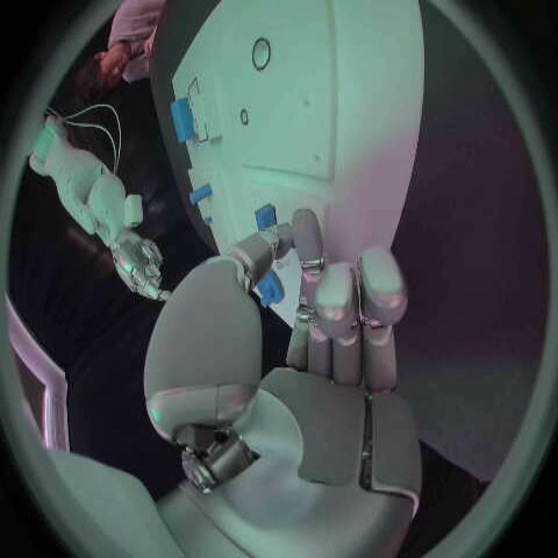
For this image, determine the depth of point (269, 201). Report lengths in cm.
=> 15.8 cm
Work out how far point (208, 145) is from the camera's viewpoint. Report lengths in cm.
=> 18.9 cm
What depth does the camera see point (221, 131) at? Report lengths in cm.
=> 15.1 cm
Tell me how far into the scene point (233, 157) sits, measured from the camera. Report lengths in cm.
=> 16.1 cm
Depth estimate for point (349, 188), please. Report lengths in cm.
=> 9.3 cm
